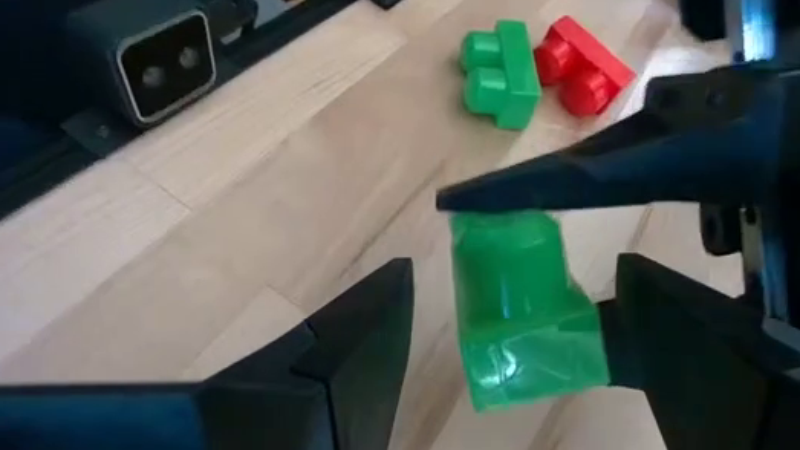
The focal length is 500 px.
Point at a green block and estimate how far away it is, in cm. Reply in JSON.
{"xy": [502, 89], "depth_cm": 28.8}
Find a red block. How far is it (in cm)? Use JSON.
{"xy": [577, 65], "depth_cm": 33.2}
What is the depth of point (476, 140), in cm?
29.7
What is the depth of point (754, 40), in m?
0.111
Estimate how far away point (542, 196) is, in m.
0.129
